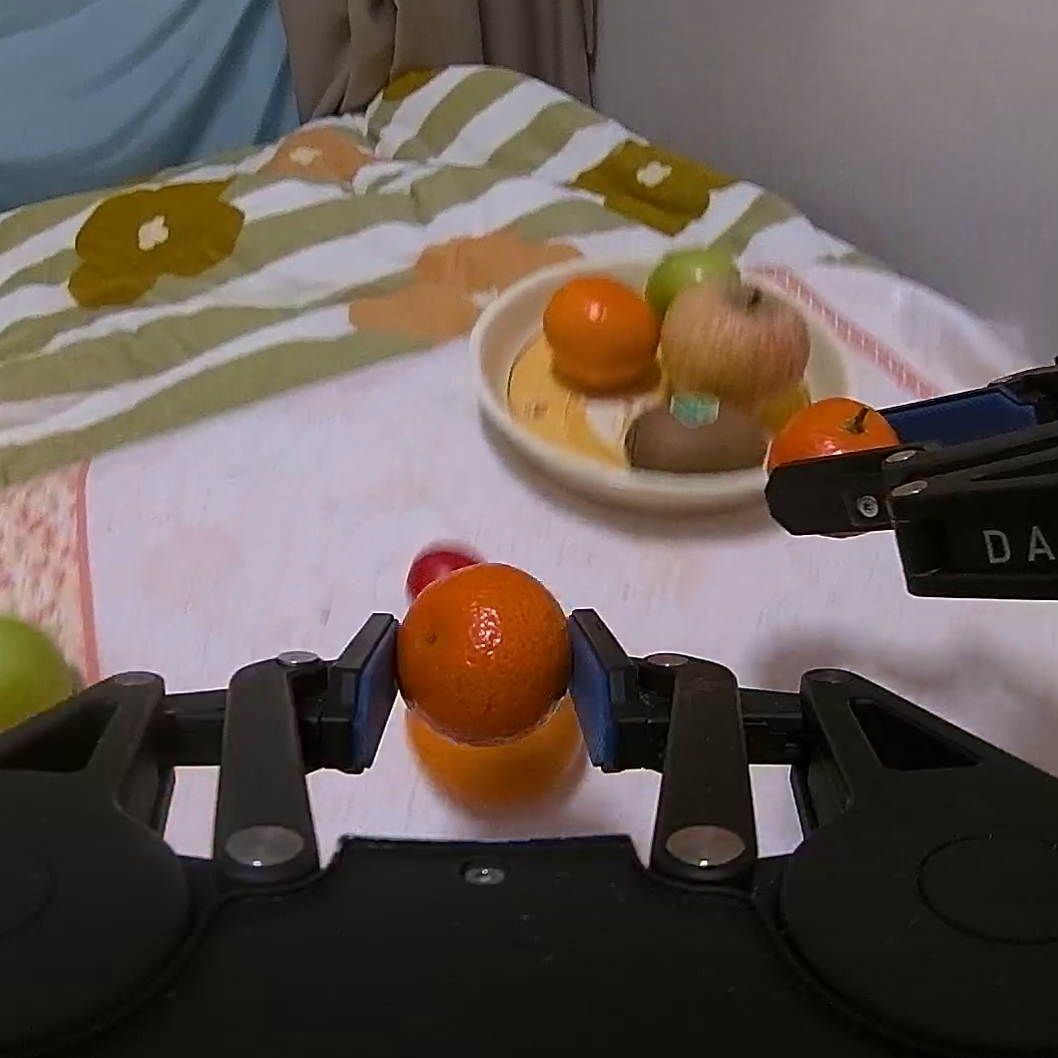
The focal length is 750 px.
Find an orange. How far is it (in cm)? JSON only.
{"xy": [483, 640], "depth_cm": 13.1}
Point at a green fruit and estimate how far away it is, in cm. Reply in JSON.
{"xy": [9, 672], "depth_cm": 23.4}
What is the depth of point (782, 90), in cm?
104.4
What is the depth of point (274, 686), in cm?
9.9
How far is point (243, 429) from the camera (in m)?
0.391
